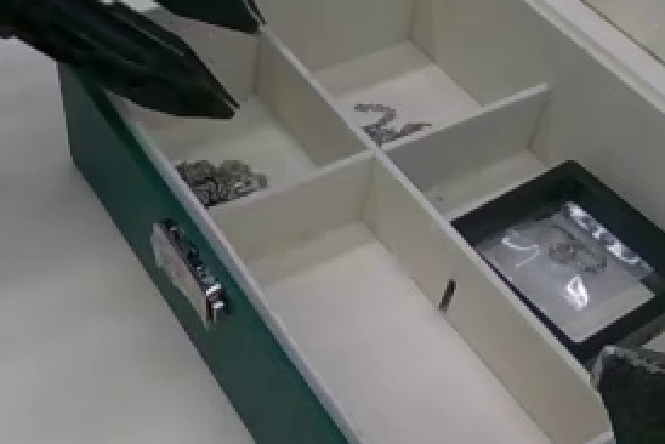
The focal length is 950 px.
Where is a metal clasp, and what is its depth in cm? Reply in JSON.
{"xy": [178, 258], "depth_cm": 27.8}
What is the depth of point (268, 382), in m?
0.270
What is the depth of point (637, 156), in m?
0.319
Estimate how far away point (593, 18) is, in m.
0.342
